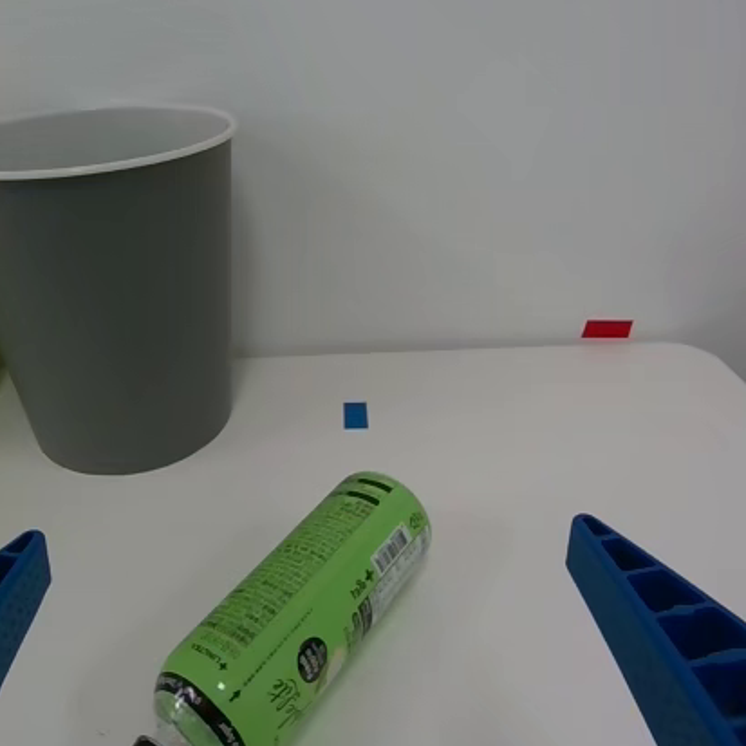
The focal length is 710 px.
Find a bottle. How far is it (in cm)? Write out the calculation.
Position in the image: (293, 627)
Endpoints: (215, 607), (315, 707)
Size in the image = sqrt((315 - 215)**2 + (707 - 607)**2) = 141 px
Real size ~ 6.4 cm
Depth = focal length * real size / size in the image = 710 * 6.4 / 141 = 32.2 cm
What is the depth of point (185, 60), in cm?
54.4
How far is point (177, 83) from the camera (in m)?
0.553
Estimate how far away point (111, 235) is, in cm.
41.6
